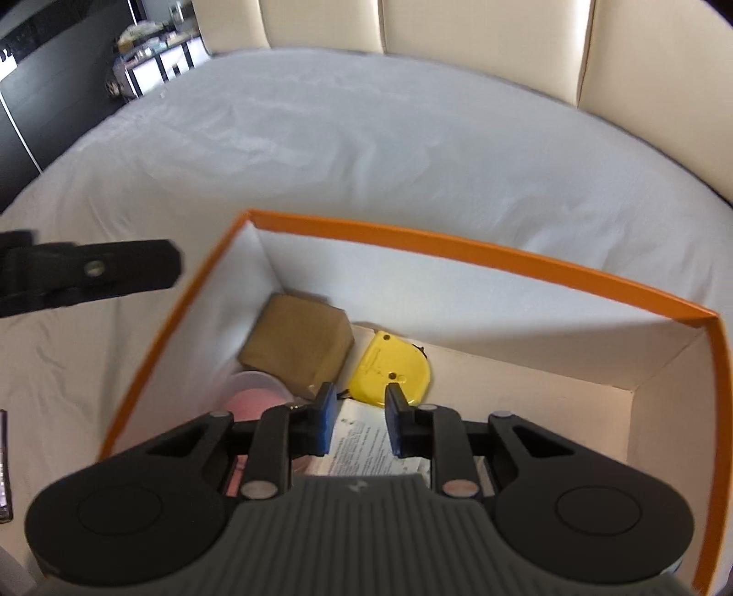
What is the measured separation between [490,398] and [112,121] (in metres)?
1.271

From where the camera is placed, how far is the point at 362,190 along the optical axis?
0.348 meters

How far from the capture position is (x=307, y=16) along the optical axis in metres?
0.665

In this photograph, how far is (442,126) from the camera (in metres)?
0.418

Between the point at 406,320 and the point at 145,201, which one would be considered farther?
the point at 145,201

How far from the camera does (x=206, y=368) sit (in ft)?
0.563

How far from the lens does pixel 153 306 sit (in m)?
0.291

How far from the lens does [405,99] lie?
48.0cm

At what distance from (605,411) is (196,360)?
0.851ft

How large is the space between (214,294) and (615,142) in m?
0.584

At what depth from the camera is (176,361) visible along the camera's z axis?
14.8 cm

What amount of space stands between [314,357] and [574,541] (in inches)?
6.66

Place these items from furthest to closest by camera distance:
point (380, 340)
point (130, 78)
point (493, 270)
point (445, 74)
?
1. point (130, 78)
2. point (445, 74)
3. point (380, 340)
4. point (493, 270)

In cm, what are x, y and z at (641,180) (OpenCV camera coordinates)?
(38.7, -17.9, 33.0)

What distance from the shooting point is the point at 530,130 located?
0.402 metres

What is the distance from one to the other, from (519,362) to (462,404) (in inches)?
1.92

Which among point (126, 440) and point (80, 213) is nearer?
point (126, 440)

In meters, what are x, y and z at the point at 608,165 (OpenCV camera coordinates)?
(0.338, -0.197, 0.348)

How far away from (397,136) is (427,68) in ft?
1.059

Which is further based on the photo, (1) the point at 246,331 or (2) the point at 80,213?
(2) the point at 80,213

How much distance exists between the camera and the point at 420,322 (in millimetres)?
217

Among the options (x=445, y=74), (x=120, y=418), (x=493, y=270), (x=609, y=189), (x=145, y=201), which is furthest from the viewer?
(x=445, y=74)

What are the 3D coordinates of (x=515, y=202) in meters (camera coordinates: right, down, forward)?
(0.159, -0.111, 0.317)
